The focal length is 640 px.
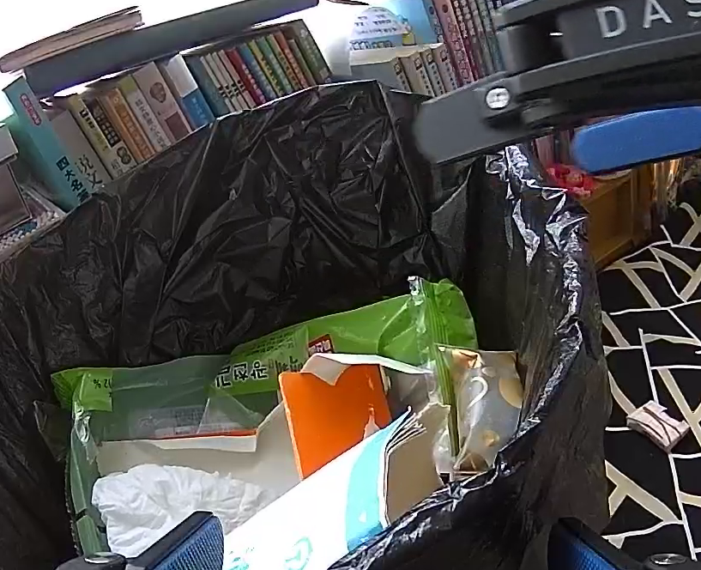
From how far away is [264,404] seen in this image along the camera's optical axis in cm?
33.2

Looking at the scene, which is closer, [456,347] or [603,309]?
[456,347]

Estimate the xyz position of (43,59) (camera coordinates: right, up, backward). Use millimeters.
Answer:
(-176, 134, -329)

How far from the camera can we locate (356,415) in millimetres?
252

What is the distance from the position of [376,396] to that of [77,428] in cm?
15.3

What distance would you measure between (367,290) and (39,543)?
211 millimetres

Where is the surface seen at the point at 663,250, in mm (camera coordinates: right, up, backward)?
(303, 41, -581)

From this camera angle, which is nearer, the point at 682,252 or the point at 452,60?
the point at 452,60

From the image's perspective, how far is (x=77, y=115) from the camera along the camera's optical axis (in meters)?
0.37

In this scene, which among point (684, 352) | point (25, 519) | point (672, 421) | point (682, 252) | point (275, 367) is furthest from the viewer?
point (682, 252)

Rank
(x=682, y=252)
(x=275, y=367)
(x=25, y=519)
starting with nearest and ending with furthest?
1. (x=25, y=519)
2. (x=275, y=367)
3. (x=682, y=252)

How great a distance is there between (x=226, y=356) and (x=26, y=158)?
171 mm

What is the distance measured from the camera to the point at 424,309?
276mm

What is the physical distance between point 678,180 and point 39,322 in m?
0.60

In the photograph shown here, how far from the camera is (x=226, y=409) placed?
0.34 meters

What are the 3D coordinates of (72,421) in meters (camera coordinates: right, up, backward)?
(-0.140, -0.065, -0.299)

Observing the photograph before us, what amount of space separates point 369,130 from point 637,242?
0.40 m

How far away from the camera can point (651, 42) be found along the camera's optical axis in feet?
0.32

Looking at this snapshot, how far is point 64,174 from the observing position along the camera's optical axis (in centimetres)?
35.6

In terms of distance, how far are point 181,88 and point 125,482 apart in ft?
0.86

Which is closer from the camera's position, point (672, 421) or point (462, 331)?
point (462, 331)

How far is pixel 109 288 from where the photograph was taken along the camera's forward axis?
31.8 cm

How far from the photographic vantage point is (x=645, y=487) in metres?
0.37
